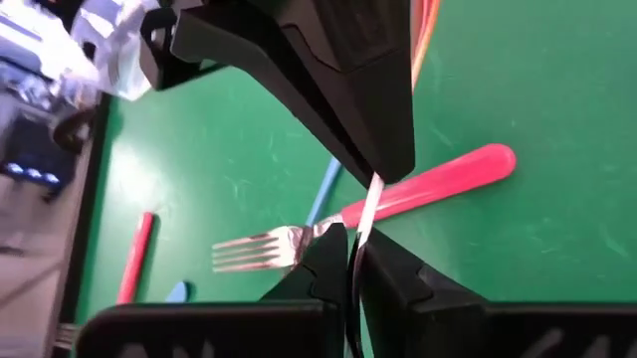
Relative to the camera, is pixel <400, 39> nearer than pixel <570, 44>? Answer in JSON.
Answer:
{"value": true}
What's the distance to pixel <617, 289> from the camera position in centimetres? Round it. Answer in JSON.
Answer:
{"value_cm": 13}
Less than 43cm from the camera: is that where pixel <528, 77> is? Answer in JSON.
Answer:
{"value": true}
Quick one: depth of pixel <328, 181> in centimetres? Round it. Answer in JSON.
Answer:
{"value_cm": 22}
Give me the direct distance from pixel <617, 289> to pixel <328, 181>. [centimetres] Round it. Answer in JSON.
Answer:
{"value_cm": 15}
